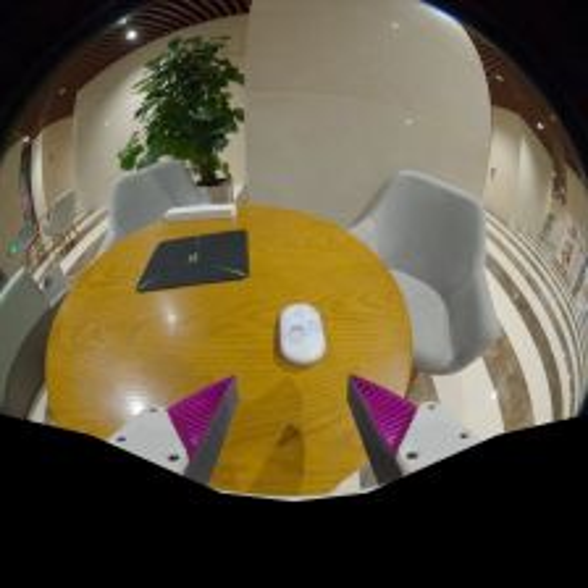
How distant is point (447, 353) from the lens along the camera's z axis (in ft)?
2.156

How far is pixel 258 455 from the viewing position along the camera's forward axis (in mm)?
207

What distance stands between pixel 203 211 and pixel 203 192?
137.1 cm

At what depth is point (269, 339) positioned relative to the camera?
0.327 meters

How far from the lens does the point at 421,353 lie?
67.6cm

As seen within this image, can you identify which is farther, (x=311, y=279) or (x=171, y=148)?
(x=171, y=148)

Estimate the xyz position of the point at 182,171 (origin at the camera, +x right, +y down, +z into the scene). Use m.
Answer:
(-0.634, -0.686, 1.054)

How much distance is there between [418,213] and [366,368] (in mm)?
886

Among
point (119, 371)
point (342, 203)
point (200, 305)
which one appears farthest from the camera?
point (342, 203)

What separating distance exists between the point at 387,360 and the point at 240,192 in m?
3.464

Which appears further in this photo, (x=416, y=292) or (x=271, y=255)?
(x=416, y=292)

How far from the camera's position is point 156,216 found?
106.2cm

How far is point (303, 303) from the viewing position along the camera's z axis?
0.382 m

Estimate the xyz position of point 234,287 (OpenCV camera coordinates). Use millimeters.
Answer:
(-108, -11, 409)

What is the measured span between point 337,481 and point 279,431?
92mm

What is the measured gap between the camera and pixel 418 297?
868 mm

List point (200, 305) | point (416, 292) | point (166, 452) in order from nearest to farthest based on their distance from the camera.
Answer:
point (166, 452) → point (200, 305) → point (416, 292)

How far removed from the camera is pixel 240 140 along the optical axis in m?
3.020

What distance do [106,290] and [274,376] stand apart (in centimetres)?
43.6

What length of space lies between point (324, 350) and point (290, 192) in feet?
3.057

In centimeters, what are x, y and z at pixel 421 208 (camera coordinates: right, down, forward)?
(57.3, -38.2, 87.3)

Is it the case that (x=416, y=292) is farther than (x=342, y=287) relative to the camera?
Yes

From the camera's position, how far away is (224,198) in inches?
73.14
